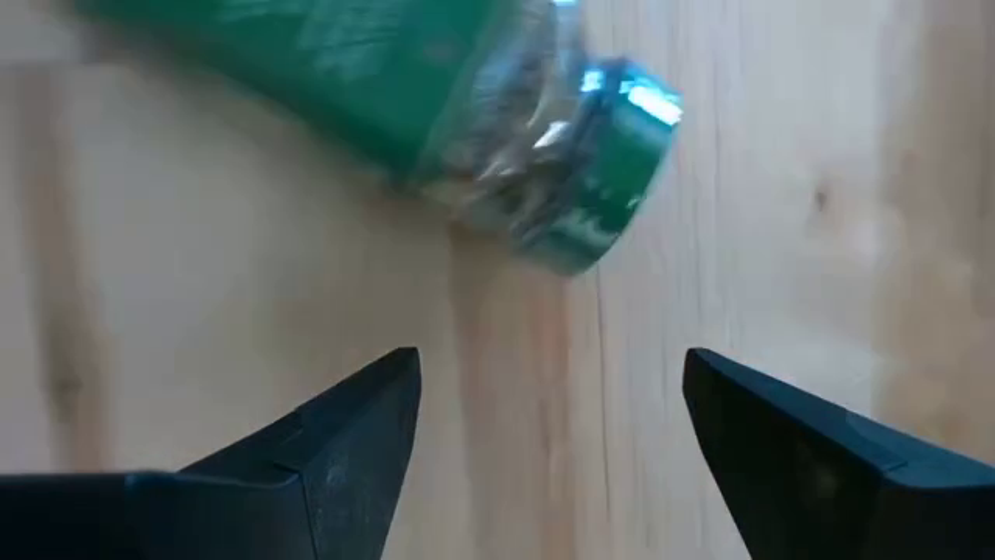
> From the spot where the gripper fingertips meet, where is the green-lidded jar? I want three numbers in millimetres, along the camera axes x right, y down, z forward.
(-9, -46, -18)
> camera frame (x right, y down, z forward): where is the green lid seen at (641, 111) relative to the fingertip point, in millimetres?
(14, -49, -18)
